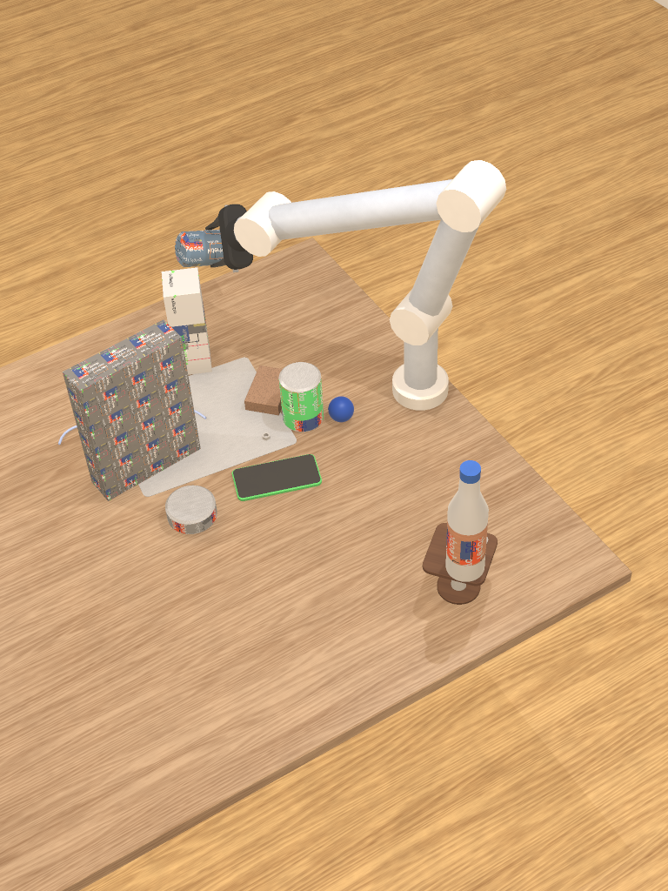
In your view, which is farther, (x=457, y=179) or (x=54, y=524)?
(x=54, y=524)

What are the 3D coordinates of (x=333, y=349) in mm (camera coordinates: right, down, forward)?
(-1, -182, 2555)

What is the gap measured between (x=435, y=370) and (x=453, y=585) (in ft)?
1.436

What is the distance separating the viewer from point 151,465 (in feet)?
7.678

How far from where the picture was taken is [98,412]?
7.142 ft

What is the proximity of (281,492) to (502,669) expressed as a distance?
33.99 inches

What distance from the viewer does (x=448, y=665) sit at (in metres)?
2.078

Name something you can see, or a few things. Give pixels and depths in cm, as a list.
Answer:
- ball (341, 409): 239.4 cm
- can (301, 397): 234.3 cm

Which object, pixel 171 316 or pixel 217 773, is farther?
pixel 171 316

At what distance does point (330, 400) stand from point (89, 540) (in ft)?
1.675

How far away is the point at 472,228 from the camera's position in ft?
6.790

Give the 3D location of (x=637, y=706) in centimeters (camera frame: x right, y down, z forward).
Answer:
(64.3, 55.3, 285.3)

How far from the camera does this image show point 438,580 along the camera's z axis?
2.176 metres

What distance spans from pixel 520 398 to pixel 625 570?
4.336 feet

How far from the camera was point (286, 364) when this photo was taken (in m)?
2.534

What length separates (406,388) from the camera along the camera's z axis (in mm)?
2430

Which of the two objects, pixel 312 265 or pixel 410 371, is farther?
pixel 312 265

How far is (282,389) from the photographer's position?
92.65 inches
